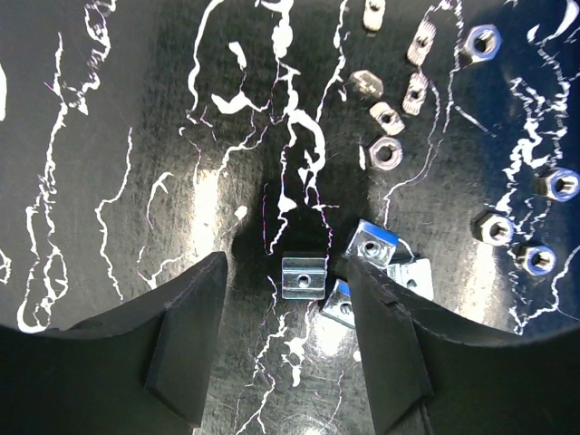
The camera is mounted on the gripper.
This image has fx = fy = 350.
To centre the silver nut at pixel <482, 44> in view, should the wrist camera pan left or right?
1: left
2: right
2

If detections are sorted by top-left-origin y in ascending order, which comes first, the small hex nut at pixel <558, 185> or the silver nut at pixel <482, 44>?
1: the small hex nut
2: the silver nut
2

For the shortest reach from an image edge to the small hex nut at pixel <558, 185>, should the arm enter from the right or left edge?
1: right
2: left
1

